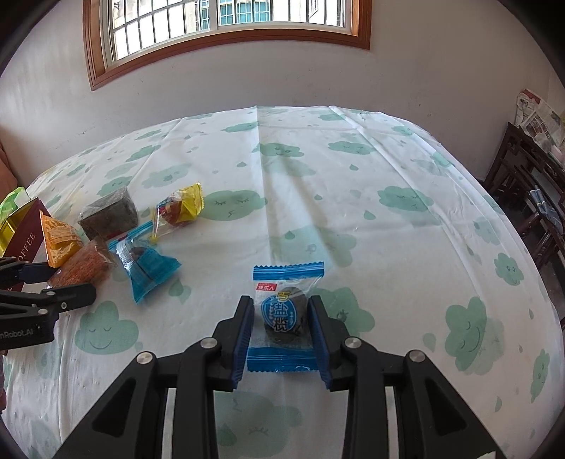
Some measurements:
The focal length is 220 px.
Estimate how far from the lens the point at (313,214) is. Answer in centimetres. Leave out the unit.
18.3
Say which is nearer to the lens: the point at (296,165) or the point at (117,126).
point at (296,165)
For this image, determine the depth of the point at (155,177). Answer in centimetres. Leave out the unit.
23.7
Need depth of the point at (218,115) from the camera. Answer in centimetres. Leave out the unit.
40.1
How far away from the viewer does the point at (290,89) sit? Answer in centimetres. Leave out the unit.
88.6
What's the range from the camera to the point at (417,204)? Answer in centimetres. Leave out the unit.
19.6
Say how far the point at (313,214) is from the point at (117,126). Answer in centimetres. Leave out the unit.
137.7
